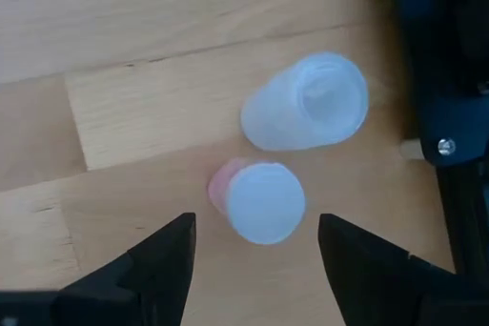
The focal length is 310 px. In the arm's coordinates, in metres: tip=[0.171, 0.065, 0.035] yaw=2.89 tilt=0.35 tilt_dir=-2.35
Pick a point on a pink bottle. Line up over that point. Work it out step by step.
Pink bottle: at (255, 199)
Spot straight below the gripper: (262, 222)
Offset right in the picture ≈ -0.004 m
Offset up in the picture ≈ 0.009 m
Picture right, in the arm's axes = (cos(yaw), sin(yaw)) = (cos(2.89), sin(2.89)) = (-0.969, 0.249)
Picture up, in the arm's axes = (-sin(yaw), cos(yaw)) = (-0.249, -0.969)
Move = offset right × picture right + offset up × picture up = -0.004 × (-0.969, 0.249) + 0.009 × (-0.249, -0.969) = (0.002, -0.010) m
New position = tip + move = (0.171, 0.065) + (0.002, -0.010) = (0.173, 0.055) m
Length of the move = √(0.002² + (-0.010)²) = 0.010 m
Lined up to begin with (within 0.02 m)? 0.010 < 0.02, so yes
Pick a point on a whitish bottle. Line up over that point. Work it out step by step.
Whitish bottle: at (310, 100)
Spot straight below the gripper: (262, 222)
Offset right in the picture ≈ 0.015 m
Offset up in the picture ≈ 0.042 m
Picture right, in the arm's axes = (cos(yaw), sin(yaw)) = (cos(2.89), sin(2.89)) = (-0.969, 0.249)
Picture up, in the arm's axes = (-sin(yaw), cos(yaw)) = (-0.249, -0.969)
Move = offset right × picture right + offset up × picture up = 0.015 × (-0.969, 0.249) + 0.042 × (-0.249, -0.969) = (-0.025, -0.037) m
New position = tip + move = (0.171, 0.065) + (-0.025, -0.037) = (0.146, 0.028) m
Length of the move = √((-0.025)² + (-0.037)²) = 0.045 m
Lined up to begin with (within 0.02 m)? 0.045 ≥ 0.02, so no
